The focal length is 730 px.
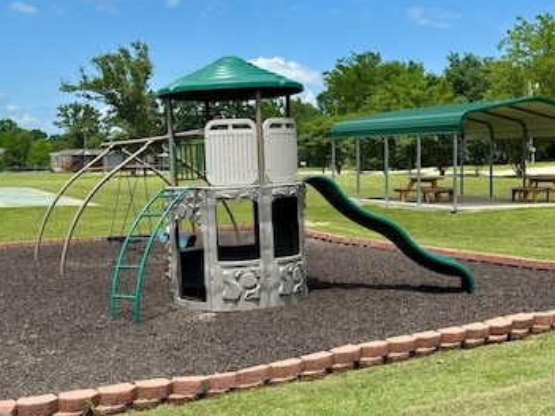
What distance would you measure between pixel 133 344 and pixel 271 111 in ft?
114

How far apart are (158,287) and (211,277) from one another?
155 centimetres

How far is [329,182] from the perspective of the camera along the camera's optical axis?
7.90 meters

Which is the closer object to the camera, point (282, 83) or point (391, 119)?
point (282, 83)

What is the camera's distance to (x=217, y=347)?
571cm

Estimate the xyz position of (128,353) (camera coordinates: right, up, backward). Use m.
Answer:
(-1.12, -1.09, -5.52)

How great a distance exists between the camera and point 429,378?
4900 millimetres

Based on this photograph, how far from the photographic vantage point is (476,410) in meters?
4.19

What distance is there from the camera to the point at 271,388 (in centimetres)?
481

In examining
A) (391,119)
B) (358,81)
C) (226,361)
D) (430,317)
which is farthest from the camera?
(358,81)

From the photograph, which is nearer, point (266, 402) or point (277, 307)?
point (266, 402)

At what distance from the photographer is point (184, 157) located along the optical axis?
470 inches

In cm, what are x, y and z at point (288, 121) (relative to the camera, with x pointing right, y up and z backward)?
(12, 93, -773)

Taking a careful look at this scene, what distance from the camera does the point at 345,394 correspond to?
4.60m

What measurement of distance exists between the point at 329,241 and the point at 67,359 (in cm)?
751

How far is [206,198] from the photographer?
7174 mm

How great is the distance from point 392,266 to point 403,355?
4.14 metres

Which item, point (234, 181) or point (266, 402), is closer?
point (266, 402)

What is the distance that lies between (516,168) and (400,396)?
117ft

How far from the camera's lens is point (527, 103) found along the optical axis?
61.7 feet

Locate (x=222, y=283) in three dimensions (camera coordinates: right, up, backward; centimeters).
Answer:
(-54, -73, -710)

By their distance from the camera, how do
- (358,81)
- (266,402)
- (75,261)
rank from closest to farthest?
(266,402) < (75,261) < (358,81)

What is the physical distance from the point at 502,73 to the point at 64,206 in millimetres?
29781
